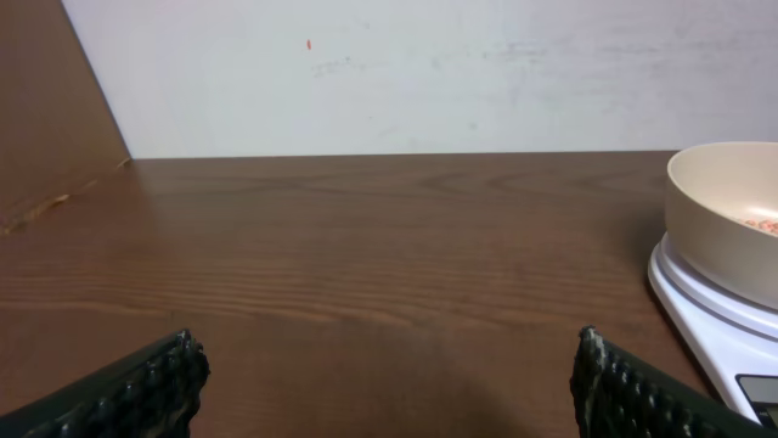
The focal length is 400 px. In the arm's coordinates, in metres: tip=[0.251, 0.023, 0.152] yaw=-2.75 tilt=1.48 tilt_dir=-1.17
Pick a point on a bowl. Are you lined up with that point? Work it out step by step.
Bowl: pixel (722, 174)
Where the gripper would land, going straight down: below the picture
Error right in the picture ≈ 0.280 m
Error up in the picture ≈ 0.244 m
Picture right, in the arm's axes = (cos(yaw), sin(yaw)) = (cos(-2.75), sin(-2.75)) = (-0.924, -0.382)
Picture up, in the arm's axes = (-sin(yaw), cos(yaw)) = (0.382, -0.924)
Move = error right × picture right + error up × picture up = 0.280 × (-0.924, -0.382) + 0.244 × (0.382, -0.924) = (-0.166, -0.332) m
Goal = tip + move = (0.251, 0.023) + (-0.166, -0.332) = (0.085, -0.309) m
Length of the move = √((-0.166)² + (-0.332)²) = 0.371 m
Lined up (within 0.02 m)? 0.371 ≥ 0.02, so no
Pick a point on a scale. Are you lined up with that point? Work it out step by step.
Scale: pixel (727, 326)
Where the gripper would land, going straight down: below the picture
Error right in the picture ≈ 0.223 m
Error up in the picture ≈ 0.128 m
Picture right, in the arm's axes = (cos(yaw), sin(yaw)) = (cos(-2.75), sin(-2.75)) = (-0.924, -0.382)
Picture up, in the arm's axes = (-sin(yaw), cos(yaw)) = (0.382, -0.924)
Move = error right × picture right + error up × picture up = 0.223 × (-0.924, -0.382) + 0.128 × (0.382, -0.924) = (-0.157, -0.203) m
Goal = tip + move = (0.251, 0.023) + (-0.157, -0.203) = (0.094, -0.180) m
Length of the move = √((-0.157)² + (-0.203)²) = 0.257 m
Lined up (within 0.02 m)? 0.257 ≥ 0.02, so no
